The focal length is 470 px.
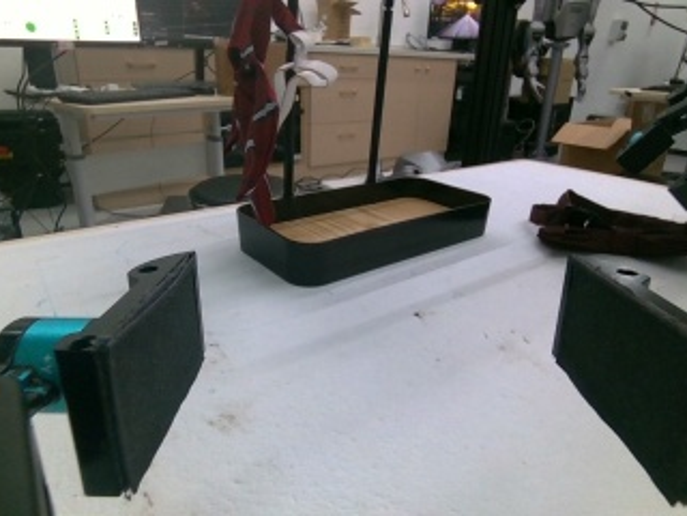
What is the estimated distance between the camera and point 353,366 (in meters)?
0.22

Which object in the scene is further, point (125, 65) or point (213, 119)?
point (125, 65)

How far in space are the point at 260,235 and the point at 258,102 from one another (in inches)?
3.82

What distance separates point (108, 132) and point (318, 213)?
7.358 feet

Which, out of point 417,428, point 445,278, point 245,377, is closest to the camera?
point 417,428

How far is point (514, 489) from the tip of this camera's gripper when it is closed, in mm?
100

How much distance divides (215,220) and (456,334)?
0.800 feet

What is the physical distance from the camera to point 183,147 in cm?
195.4

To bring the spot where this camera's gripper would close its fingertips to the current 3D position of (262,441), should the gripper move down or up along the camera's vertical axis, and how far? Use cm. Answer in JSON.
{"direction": "down", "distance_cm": 6.3}

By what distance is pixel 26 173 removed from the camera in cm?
232.3

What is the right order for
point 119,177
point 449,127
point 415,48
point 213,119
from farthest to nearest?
point 449,127 > point 415,48 > point 213,119 > point 119,177

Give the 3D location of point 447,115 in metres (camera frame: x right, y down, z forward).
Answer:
(0.828, -1.139, 3.721)

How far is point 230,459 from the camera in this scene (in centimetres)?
16.6

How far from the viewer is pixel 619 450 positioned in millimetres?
178

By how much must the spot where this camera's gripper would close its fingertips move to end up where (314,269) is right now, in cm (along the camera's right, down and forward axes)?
(-2.6, 0.1, 17.8)

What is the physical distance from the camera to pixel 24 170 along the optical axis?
7.594 feet

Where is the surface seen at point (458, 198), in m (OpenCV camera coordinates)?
(0.102, -0.053, 0.419)

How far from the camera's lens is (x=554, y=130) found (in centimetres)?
375.1

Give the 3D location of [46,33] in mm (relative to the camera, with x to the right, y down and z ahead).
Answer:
(-904, -683, 1376)

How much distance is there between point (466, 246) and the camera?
14.59 inches

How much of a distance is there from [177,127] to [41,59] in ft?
2.58

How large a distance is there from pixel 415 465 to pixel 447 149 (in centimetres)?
390.1

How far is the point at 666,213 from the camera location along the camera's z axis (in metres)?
0.48

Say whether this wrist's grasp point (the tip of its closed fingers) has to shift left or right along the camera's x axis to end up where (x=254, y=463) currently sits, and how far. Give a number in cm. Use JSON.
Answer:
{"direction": "left", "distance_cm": 3.9}

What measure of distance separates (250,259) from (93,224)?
5.303ft

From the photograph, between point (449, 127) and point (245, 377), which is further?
point (449, 127)
